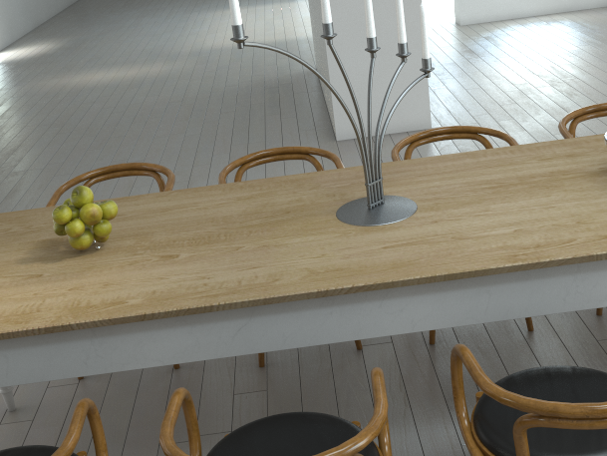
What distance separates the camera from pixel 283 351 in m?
3.71

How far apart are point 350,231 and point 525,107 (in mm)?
4343

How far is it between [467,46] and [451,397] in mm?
6412

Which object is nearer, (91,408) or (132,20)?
(91,408)

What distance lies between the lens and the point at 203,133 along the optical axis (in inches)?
281

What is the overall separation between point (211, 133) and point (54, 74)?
417cm

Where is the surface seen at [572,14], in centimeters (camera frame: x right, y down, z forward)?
(306, -243, 997)

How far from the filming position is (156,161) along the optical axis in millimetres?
6560

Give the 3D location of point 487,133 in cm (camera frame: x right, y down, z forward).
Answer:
(80, -41, 382)

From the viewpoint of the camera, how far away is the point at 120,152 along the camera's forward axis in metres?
6.92

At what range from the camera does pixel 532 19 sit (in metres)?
9.99

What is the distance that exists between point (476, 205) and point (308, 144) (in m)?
3.76

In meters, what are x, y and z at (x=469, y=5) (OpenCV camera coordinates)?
(1.92, -2.56, 10.11)

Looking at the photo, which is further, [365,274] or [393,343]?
[393,343]

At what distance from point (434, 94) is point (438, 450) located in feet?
15.9

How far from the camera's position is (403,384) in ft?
11.0

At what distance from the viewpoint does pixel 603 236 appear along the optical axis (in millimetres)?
2463

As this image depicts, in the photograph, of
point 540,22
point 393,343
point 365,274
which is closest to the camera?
point 365,274

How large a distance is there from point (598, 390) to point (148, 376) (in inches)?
77.0

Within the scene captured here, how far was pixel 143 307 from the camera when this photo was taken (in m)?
2.41

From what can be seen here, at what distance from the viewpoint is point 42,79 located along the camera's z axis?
33.7 ft

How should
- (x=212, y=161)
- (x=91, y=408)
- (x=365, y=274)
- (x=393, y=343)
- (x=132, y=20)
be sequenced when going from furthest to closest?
(x=132, y=20) > (x=212, y=161) > (x=393, y=343) > (x=365, y=274) > (x=91, y=408)
